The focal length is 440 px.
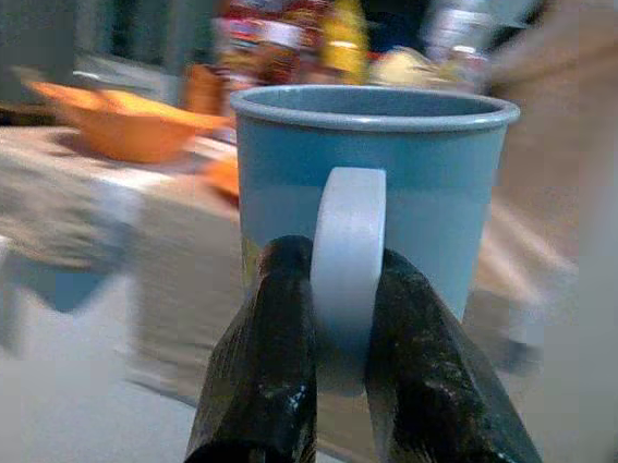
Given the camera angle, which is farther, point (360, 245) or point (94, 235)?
point (94, 235)

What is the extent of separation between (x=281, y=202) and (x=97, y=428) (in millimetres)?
498

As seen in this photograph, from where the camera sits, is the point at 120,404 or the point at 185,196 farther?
the point at 120,404

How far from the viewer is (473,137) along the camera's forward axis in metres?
0.101

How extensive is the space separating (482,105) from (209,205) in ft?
0.918

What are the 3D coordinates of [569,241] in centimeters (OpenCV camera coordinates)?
(19.0, 0.7, 32.8)

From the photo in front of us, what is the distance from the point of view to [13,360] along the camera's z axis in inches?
19.27

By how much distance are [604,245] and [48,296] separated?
1.631 ft

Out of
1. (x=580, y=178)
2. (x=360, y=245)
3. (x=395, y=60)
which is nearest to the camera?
(x=360, y=245)

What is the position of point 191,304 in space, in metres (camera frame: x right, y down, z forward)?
(-0.107, 0.066, 0.400)

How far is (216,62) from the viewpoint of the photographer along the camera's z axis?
2.541 ft

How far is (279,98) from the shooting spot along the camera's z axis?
0.156 metres

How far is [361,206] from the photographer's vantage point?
0.081m

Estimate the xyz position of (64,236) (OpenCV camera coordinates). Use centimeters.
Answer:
(-22.2, 0.5, 39.7)

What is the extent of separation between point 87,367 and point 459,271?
0.460 meters

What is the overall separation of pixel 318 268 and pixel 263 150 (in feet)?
0.151

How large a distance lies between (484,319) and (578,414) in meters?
0.105

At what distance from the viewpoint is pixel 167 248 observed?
38.6cm

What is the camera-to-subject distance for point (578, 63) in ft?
1.298

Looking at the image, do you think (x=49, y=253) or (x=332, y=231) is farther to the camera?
(x=49, y=253)

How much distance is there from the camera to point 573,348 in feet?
1.088

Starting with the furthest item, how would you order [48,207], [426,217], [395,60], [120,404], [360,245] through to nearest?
[395,60] > [120,404] > [48,207] > [426,217] > [360,245]

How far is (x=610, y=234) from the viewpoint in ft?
0.992
